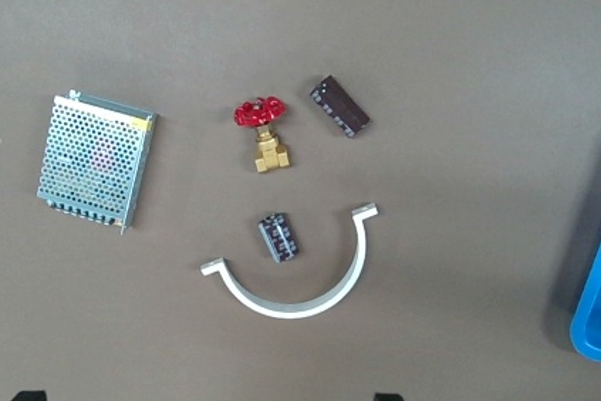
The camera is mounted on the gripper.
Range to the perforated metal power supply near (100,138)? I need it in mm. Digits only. 567
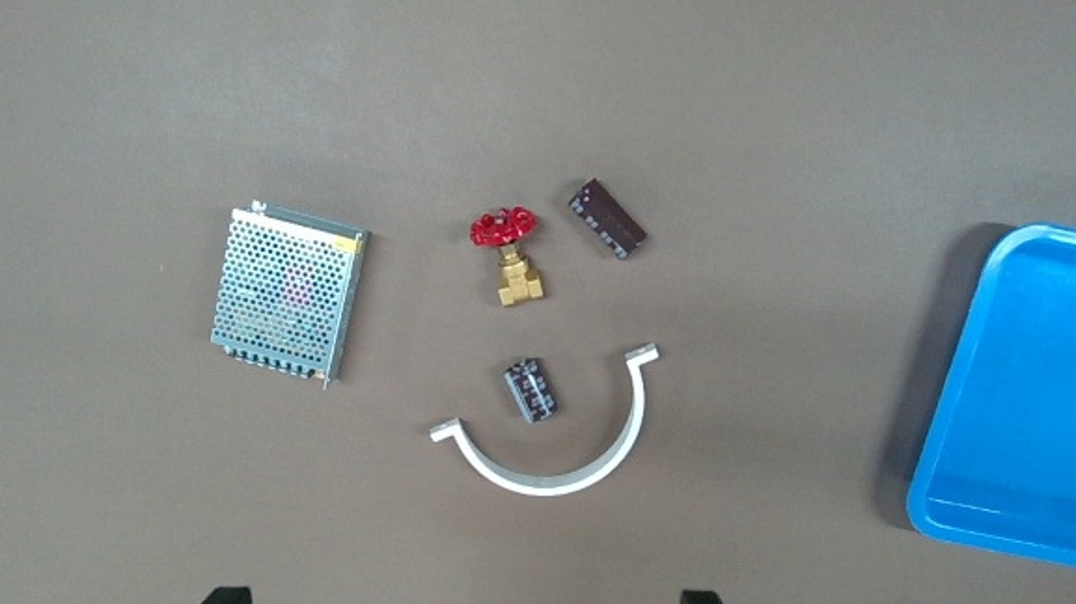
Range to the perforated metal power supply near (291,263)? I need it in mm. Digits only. 564
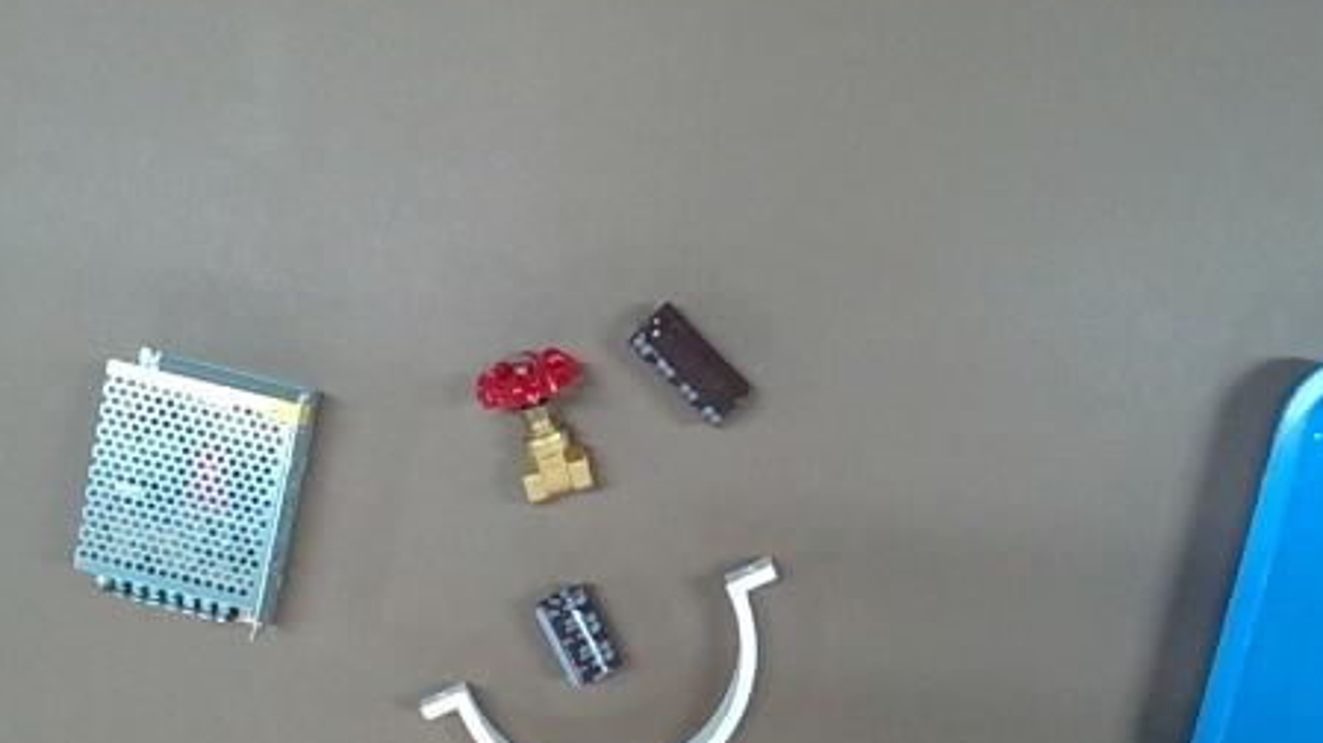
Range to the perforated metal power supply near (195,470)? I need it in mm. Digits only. 575
